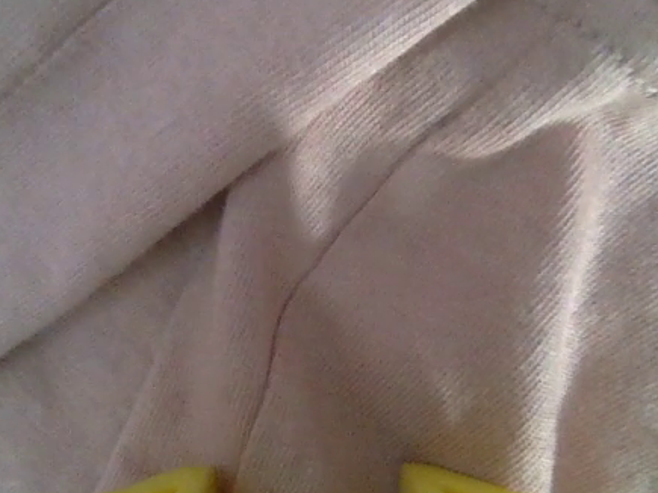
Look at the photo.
the spot at pixel 117,129 camera distance:
87 mm.
measured distance the spot at pixel 502,70 to the spot at pixel 336,41:
24 mm.
direct distance the spot at pixel 235,445–the spot at pixel 117,129:
52 mm.
the spot at pixel 336,41 distance to camera:
79 mm.
depth of the spot at pixel 592,331:
86 mm.
the spot at pixel 179,17 z distance from camera:
83 mm.
camera-to-spot at pixel 24,285 distance:
94 mm.
